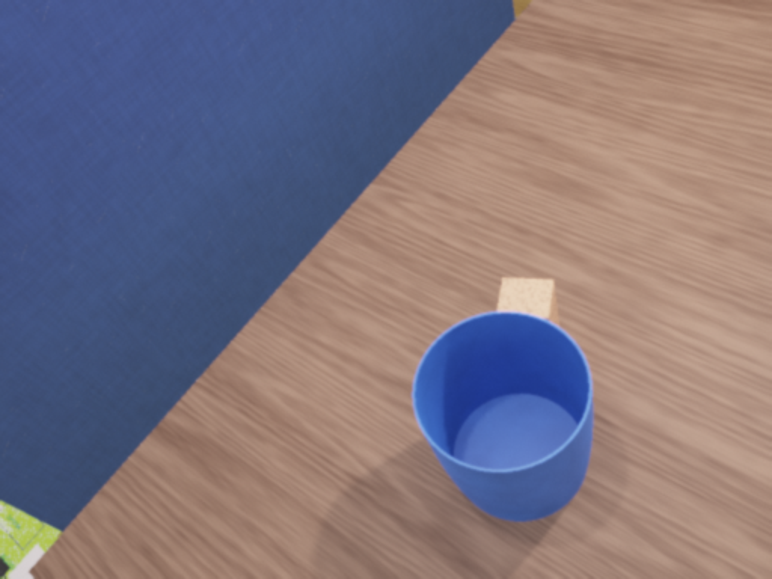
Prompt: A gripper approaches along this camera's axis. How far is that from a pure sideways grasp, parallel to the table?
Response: 52 degrees

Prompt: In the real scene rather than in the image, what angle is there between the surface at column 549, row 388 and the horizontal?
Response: 84 degrees

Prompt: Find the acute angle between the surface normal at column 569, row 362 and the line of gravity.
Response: 89 degrees

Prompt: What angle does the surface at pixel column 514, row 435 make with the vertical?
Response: 90 degrees

